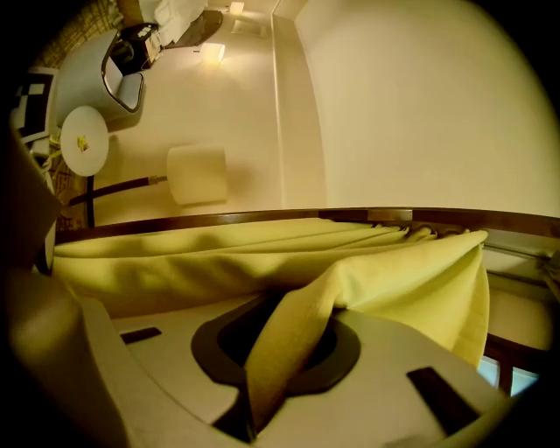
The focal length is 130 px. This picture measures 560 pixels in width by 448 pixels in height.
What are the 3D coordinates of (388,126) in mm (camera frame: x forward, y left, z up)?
(696, -807, 742)

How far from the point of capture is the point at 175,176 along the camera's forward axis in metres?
0.640

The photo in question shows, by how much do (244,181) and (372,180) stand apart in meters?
1.111

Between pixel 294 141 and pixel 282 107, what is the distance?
0.425 metres

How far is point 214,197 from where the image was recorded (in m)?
0.866

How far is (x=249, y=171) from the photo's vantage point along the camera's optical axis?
1138 millimetres

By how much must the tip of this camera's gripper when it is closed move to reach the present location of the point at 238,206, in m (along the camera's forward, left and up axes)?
(1.030, 0.382, 0.216)

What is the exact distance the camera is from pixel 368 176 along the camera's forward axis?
0.985 meters

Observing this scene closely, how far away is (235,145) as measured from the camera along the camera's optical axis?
1029 mm

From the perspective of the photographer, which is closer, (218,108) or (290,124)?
(218,108)

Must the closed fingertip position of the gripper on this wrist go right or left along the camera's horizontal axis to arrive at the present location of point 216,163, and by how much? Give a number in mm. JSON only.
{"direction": "left", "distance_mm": 409}

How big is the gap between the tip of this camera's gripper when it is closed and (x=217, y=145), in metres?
0.961

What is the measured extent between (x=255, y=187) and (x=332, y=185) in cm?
88.2

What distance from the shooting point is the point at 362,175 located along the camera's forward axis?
1044 millimetres

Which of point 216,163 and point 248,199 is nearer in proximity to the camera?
point 216,163

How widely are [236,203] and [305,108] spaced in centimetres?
142.1

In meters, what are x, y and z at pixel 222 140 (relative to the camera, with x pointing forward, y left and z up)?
(0.962, 0.508, 0.718)

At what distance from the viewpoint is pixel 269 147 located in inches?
46.30

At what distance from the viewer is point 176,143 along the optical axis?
30.75 inches

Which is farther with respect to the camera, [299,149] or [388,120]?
[299,149]

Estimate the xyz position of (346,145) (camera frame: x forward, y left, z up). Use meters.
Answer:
(1.157, -0.653, 0.805)

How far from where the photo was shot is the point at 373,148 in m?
0.883

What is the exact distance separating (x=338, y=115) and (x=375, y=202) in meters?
1.041

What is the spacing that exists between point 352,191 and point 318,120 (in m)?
1.018
